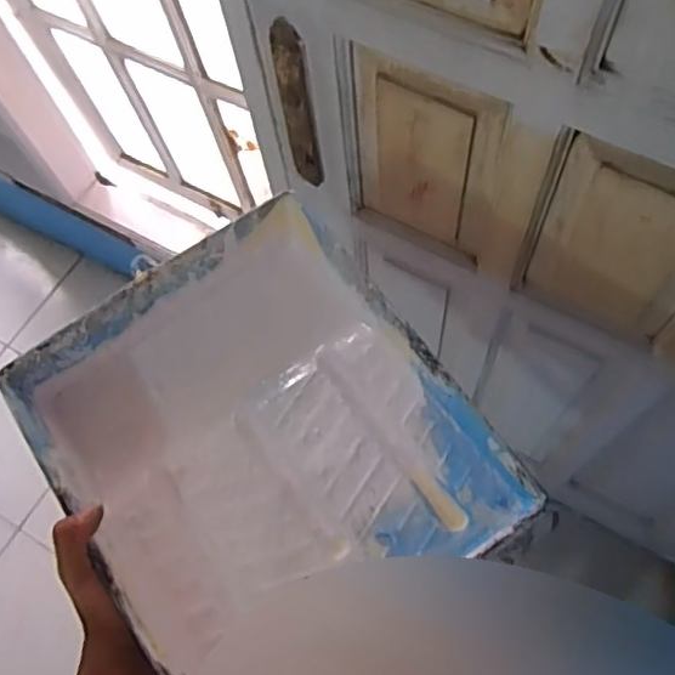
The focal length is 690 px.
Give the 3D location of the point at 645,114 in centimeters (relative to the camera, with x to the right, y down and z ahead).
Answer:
(23.4, -16.9, 51.8)

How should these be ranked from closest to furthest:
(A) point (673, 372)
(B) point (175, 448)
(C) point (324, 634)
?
(C) point (324, 634) → (B) point (175, 448) → (A) point (673, 372)

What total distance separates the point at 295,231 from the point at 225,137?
2.167ft

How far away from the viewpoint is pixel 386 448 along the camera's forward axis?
55.5 centimetres

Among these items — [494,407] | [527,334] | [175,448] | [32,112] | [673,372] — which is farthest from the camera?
[32,112]

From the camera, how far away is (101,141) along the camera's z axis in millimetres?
1509

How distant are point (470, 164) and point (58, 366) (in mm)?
435

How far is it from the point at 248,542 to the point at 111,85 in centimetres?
112.3

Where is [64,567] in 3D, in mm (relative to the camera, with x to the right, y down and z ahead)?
(-196, 165, 504)

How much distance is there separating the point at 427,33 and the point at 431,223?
264 mm

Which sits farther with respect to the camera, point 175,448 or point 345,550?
point 175,448

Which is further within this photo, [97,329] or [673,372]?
[673,372]

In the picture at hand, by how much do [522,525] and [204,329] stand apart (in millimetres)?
319

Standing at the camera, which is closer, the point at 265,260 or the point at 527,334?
the point at 265,260

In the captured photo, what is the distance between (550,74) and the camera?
53.1 cm

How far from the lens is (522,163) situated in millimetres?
647

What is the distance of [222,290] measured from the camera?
2.058 ft

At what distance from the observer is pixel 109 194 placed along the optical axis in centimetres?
162.5

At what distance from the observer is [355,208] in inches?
35.24

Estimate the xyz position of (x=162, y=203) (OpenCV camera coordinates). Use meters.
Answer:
(-0.401, -0.310, 1.599)

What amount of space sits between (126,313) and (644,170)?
0.452m

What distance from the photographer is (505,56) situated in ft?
1.821

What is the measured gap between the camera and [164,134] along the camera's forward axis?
136.5cm
